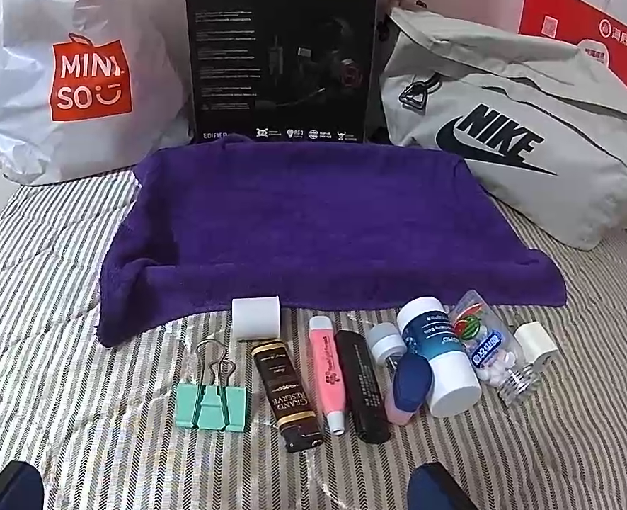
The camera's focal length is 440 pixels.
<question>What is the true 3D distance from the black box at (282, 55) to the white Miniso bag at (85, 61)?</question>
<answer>21.5 centimeters</answer>
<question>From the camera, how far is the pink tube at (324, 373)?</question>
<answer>26.2 centimeters</answer>
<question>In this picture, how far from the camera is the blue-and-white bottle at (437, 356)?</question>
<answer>25.5 centimeters</answer>
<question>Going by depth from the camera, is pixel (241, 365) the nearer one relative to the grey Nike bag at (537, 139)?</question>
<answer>yes</answer>
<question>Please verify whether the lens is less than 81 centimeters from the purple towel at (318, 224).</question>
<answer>yes</answer>
